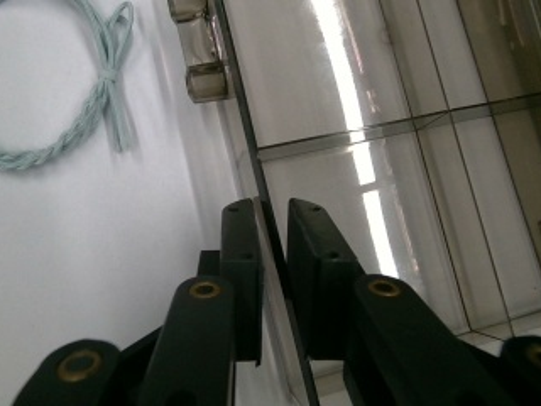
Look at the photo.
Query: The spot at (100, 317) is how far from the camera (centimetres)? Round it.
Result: 11 cm
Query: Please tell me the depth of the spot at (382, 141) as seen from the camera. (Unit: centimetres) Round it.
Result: 14 cm
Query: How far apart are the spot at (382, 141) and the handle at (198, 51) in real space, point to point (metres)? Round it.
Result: 0.07 m
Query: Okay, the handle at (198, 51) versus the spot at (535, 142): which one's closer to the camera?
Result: the handle at (198, 51)
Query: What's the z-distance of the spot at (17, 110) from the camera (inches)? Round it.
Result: 4 in
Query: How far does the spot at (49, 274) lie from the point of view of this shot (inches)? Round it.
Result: 4 in
